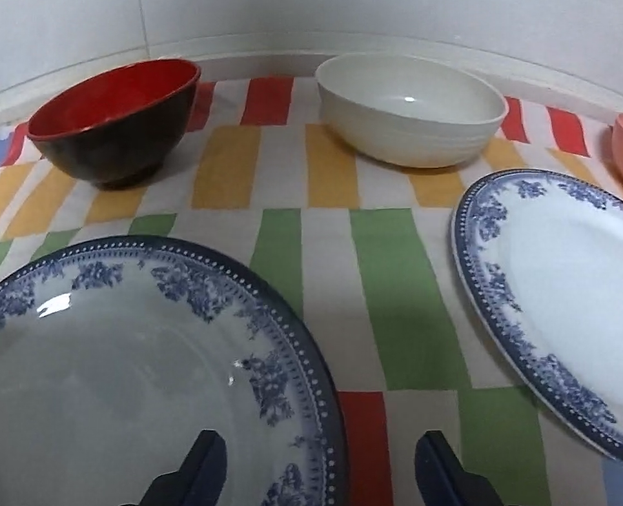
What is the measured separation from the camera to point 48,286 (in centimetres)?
15.9

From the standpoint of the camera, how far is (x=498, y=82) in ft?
1.008

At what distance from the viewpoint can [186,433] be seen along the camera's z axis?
120 millimetres

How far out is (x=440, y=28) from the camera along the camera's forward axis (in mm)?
294

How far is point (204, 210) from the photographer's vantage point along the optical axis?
0.683 ft

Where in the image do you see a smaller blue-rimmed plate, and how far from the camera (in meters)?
(599, 313), 0.161 meters

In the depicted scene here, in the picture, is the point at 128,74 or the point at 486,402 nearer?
the point at 486,402

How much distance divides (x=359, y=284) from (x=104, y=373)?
113 millimetres

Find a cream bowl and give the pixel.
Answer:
(412, 110)

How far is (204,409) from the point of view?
12.7 cm

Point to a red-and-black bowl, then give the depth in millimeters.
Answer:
(115, 122), 173 millimeters

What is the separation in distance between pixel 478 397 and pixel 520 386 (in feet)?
0.068

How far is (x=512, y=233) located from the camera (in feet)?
0.626

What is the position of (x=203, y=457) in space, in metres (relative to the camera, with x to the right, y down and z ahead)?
(-0.027, 0.050, 0.086)

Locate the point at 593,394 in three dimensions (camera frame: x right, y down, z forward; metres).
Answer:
(0.113, 0.051, 0.122)

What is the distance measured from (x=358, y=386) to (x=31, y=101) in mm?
396

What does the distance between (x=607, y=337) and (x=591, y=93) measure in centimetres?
29.7

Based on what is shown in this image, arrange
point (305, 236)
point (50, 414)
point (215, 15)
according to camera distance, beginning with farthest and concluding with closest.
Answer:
1. point (215, 15)
2. point (305, 236)
3. point (50, 414)

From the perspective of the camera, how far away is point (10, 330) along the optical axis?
14.5 centimetres

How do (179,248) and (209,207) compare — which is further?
(209,207)
